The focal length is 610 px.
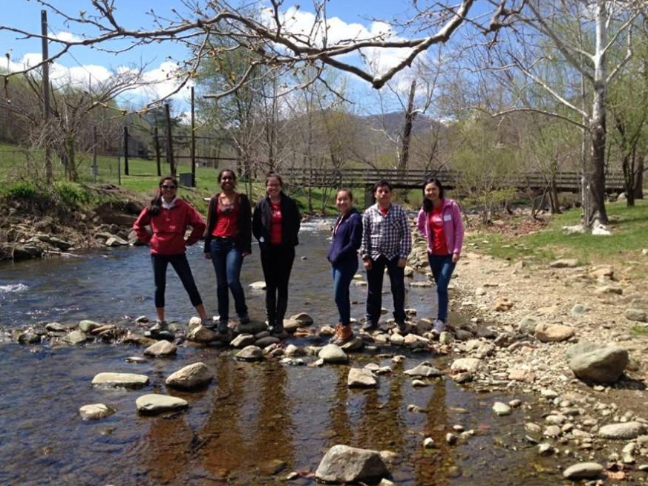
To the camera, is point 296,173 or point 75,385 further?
point 296,173

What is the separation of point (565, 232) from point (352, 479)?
15.3 metres

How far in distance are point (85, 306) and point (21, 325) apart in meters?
1.50

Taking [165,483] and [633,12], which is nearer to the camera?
[165,483]

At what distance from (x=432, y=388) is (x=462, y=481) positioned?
1.95m

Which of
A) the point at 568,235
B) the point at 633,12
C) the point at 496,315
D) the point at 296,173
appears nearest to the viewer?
the point at 633,12

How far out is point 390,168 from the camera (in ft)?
139

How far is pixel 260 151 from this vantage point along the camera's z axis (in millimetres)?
30289

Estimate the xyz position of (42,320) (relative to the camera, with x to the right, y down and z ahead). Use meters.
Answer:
(-4.24, 1.17, 9.26)

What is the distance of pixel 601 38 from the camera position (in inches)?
649

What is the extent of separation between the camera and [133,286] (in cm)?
1224

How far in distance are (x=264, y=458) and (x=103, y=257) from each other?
13.3m

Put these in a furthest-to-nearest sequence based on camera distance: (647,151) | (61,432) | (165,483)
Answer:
(647,151)
(61,432)
(165,483)

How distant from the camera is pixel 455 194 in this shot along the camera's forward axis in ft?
90.2

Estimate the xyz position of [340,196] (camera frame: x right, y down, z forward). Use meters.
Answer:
(0.20, -0.58, 7.56)

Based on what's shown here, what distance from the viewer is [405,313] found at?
365 inches

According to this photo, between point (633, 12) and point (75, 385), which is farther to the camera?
point (633, 12)

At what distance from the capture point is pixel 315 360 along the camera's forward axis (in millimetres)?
7170

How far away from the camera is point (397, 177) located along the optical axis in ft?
124

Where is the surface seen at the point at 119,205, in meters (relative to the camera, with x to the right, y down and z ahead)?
(-7.53, -1.39, 22.55)

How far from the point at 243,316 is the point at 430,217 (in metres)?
2.84

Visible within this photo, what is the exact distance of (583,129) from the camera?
19361 mm

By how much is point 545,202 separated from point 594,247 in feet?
64.9
